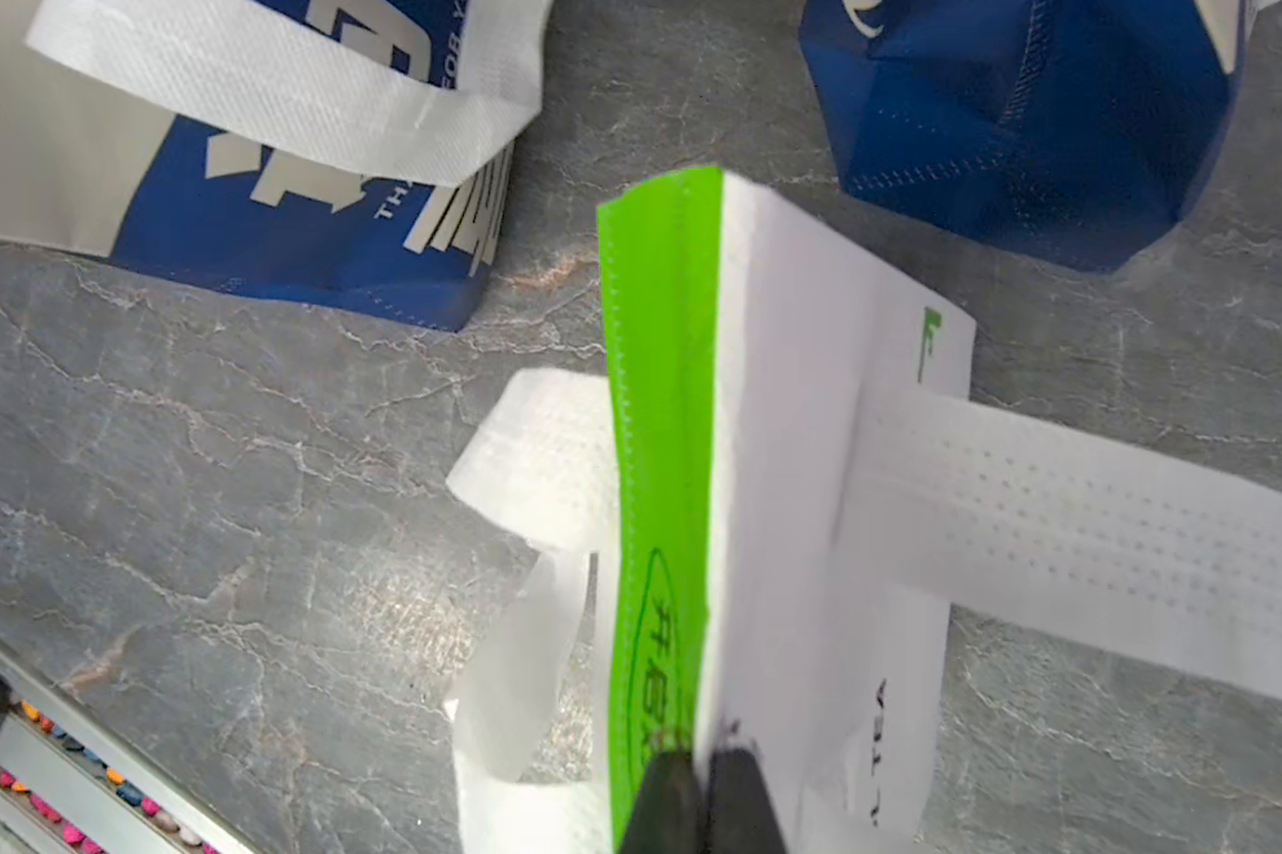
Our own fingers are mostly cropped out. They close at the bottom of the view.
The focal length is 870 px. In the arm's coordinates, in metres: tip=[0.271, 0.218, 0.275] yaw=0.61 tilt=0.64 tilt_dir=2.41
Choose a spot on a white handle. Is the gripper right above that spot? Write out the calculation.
White handle: at (143, 25)
Spot straight below the gripper: (804, 561)
Error right in the picture ≈ -0.116 m
Error up in the picture ≈ 0.113 m
Picture right, in the arm's axes = (cos(yaw), sin(yaw)) = (cos(0.61), sin(0.61)) = (0.820, 0.573)
Picture up, in the arm's axes = (-sin(yaw), cos(yaw)) = (-0.573, 0.820)
Move = error right · picture right + error up · picture up = -0.116 · (0.820, 0.573) + 0.113 · (-0.573, 0.820) = (-0.160, 0.026) m
Target = tip + move = (0.271, 0.218) + (-0.160, 0.026) = (0.111, 0.244) m
Length of the move = √((-0.160)² + 0.026²) = 0.162 m
Lined up (within 0.02 m)? 0.162 ≥ 0.02, so no
